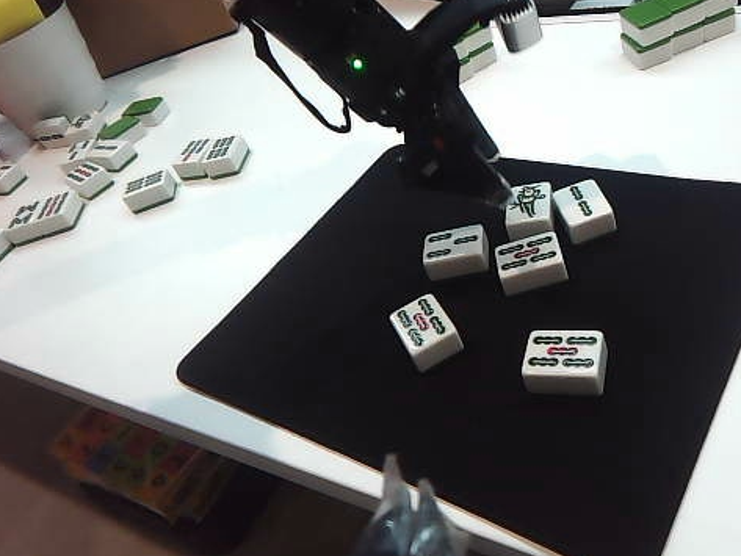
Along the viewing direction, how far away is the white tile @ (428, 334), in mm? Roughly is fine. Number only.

444

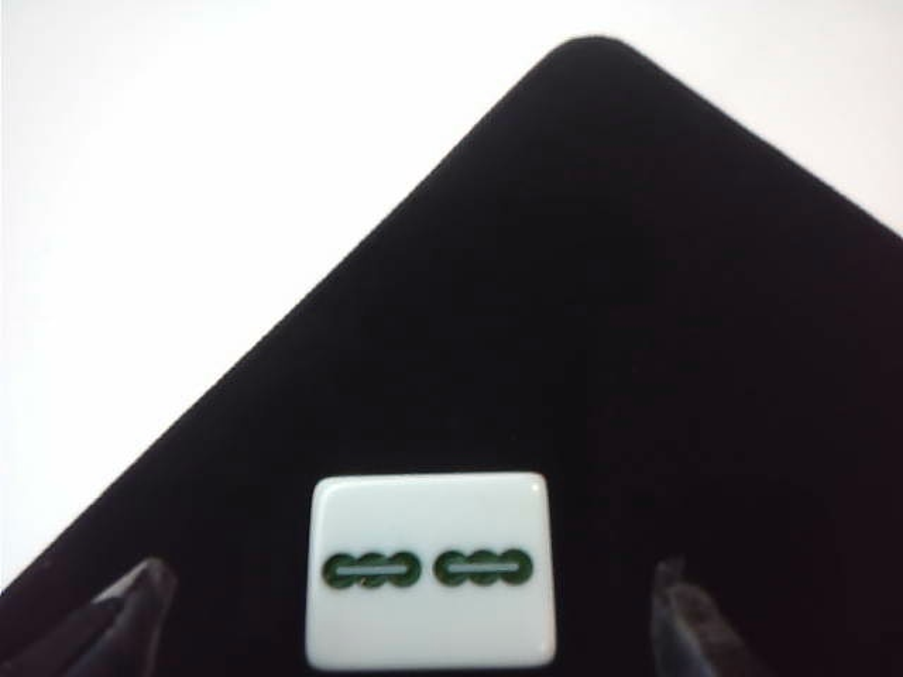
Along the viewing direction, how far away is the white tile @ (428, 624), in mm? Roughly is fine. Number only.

111

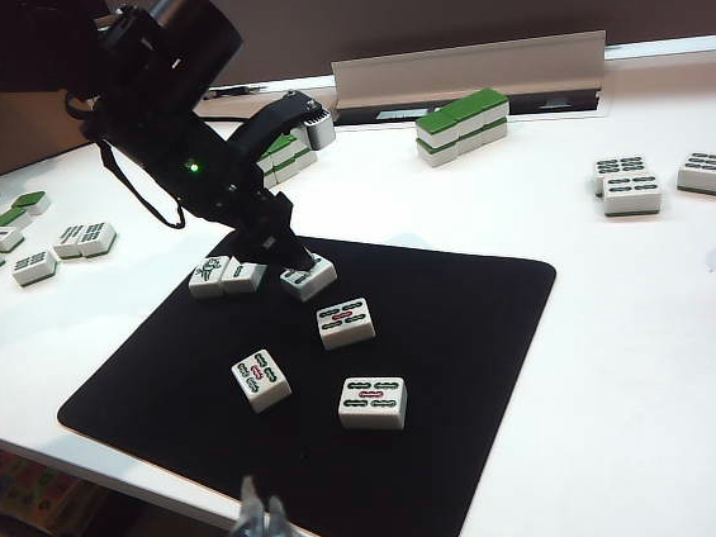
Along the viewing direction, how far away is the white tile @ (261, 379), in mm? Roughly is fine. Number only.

446

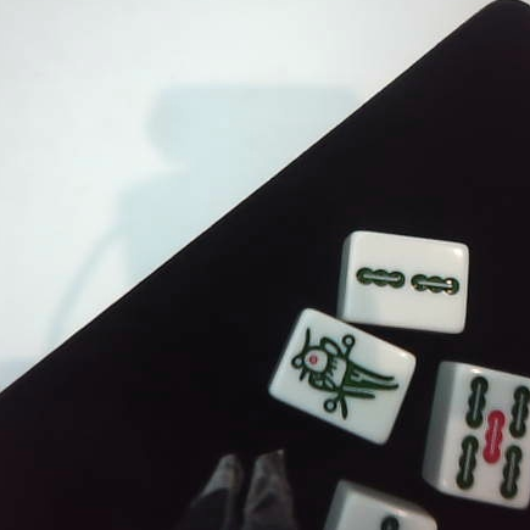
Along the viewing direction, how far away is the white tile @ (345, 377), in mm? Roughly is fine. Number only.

188

